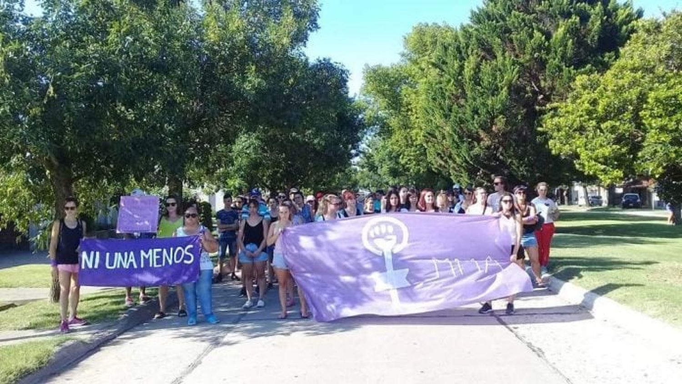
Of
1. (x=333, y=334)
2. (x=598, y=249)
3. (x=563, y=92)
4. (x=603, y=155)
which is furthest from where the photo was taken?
(x=563, y=92)

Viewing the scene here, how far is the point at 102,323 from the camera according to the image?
29.7 feet

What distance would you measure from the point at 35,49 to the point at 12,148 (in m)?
1.54

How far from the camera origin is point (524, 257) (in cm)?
1059

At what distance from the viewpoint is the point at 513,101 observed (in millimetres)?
24734

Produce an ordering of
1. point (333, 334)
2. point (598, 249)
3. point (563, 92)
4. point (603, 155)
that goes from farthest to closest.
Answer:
point (563, 92), point (598, 249), point (603, 155), point (333, 334)

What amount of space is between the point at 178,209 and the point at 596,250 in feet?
36.2

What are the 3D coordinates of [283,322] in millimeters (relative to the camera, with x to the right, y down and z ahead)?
(-789, 1782, 9023)

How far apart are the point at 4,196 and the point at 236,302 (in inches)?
184

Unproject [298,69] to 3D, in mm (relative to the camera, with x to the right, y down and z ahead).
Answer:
(-966, -2759, 14898)

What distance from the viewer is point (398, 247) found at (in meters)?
9.42

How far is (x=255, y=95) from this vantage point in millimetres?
13219

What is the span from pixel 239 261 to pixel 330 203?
1.91 metres

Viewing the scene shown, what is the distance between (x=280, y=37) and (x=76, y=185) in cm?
555

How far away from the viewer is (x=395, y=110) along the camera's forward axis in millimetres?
49156

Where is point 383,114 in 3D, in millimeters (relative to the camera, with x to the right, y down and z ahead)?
(3291, -6084, 51875)

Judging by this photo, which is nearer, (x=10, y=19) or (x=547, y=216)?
(x=10, y=19)

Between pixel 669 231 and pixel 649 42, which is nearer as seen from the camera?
pixel 649 42

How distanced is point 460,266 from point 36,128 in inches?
236

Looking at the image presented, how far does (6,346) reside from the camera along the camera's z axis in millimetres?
7422

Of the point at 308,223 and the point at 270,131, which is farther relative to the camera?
the point at 270,131

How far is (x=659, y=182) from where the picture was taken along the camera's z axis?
1392 cm

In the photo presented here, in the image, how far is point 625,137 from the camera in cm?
1216
